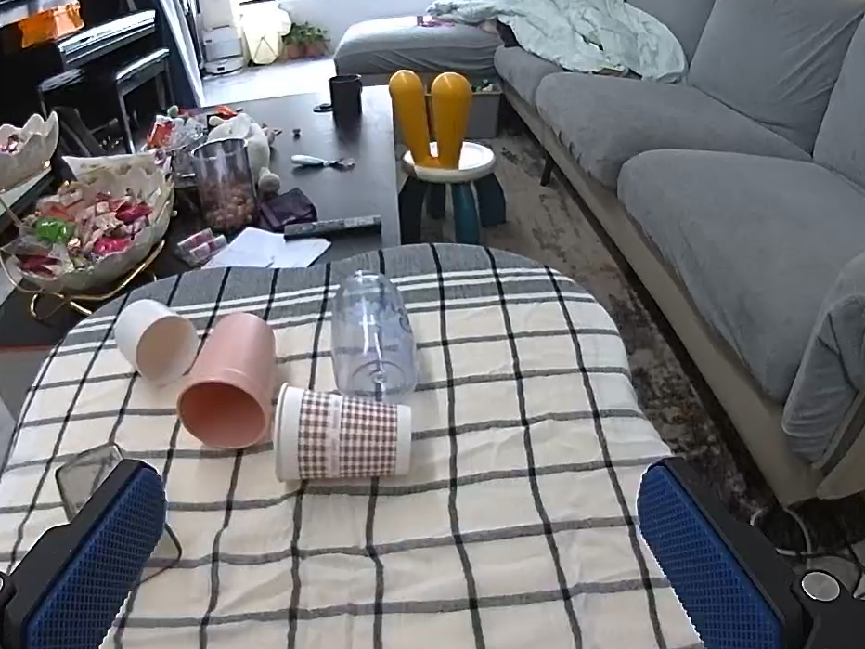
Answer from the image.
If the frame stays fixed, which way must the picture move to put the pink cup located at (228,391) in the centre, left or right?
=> right
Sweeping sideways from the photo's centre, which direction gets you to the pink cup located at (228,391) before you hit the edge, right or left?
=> left
